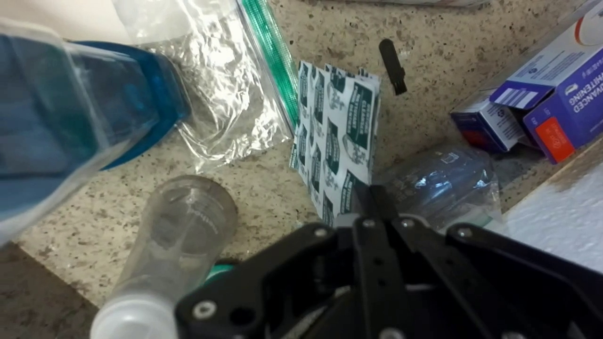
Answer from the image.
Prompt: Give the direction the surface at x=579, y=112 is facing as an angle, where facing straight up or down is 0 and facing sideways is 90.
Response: Approx. 2 deg

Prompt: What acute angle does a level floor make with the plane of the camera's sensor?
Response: Approx. 17 deg

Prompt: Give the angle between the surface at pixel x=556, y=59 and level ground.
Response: Approx. 81 deg

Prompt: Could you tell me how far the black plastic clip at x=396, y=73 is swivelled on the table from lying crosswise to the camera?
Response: Approx. 65 deg

